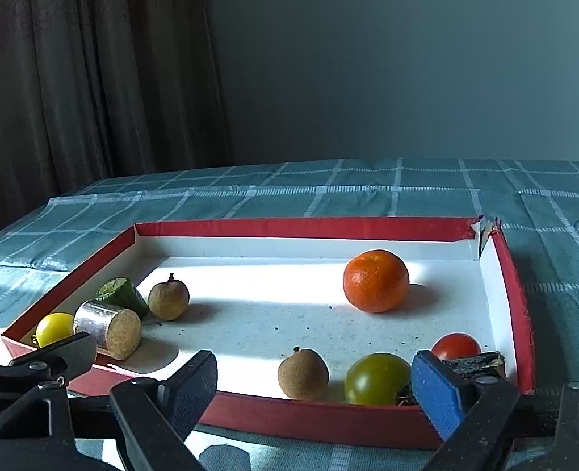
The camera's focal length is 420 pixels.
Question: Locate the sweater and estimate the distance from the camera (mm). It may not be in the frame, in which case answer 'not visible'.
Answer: not visible

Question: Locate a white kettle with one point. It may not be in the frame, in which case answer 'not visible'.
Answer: not visible

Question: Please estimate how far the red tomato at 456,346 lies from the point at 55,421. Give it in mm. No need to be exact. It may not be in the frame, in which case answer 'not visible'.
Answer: About 190 mm

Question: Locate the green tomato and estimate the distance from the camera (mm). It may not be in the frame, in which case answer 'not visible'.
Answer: 376,378, 180 mm

